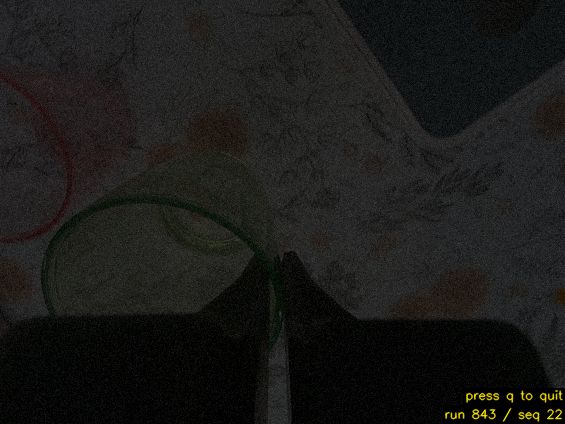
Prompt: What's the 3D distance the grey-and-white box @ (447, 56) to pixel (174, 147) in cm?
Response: 17.3 cm

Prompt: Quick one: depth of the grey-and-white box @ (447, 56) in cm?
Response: 16.7 cm

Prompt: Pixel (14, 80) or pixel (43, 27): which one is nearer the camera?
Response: pixel (14, 80)

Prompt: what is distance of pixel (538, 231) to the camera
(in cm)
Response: 26.4 cm

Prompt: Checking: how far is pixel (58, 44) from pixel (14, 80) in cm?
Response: 9.5 cm

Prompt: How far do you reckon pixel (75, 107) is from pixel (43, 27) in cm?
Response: 8.0 cm

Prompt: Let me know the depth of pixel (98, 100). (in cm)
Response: 21.5 cm

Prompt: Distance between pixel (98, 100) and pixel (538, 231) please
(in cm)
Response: 31.3 cm

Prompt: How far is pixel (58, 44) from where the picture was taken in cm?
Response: 22.4 cm

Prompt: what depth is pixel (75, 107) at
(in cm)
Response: 18.4 cm

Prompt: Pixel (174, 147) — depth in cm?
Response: 24.7 cm

